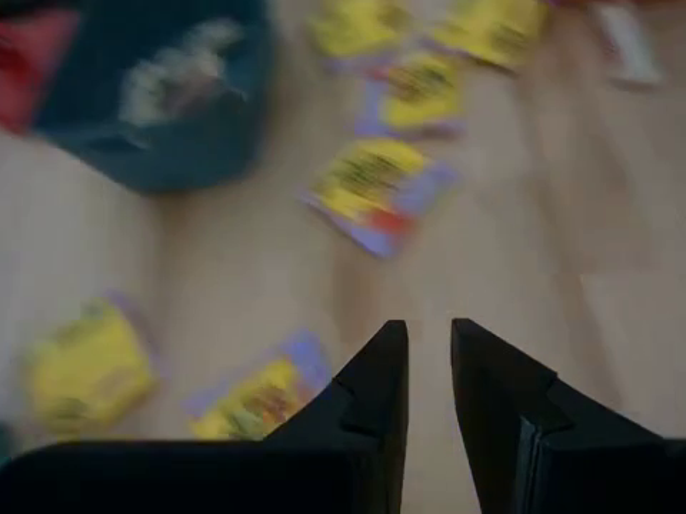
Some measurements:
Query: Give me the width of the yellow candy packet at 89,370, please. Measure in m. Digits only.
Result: 0.072
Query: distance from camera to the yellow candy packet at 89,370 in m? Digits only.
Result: 0.281
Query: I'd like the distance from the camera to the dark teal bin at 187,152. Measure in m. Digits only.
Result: 0.300
